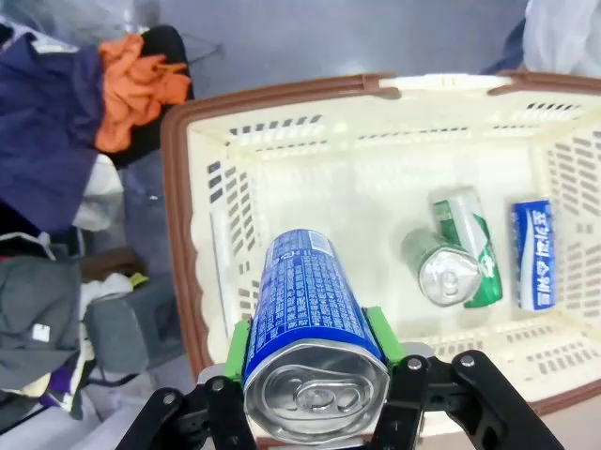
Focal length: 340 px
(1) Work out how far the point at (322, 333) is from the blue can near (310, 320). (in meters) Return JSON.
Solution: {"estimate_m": 0.009}
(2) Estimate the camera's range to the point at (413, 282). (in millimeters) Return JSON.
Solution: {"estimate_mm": 390}
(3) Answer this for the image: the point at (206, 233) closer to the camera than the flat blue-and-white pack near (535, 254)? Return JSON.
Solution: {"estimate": true}
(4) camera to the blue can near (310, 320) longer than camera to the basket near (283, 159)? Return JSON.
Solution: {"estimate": false}
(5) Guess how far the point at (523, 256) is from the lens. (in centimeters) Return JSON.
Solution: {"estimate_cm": 33.4}
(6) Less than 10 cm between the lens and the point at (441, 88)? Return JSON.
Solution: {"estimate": false}
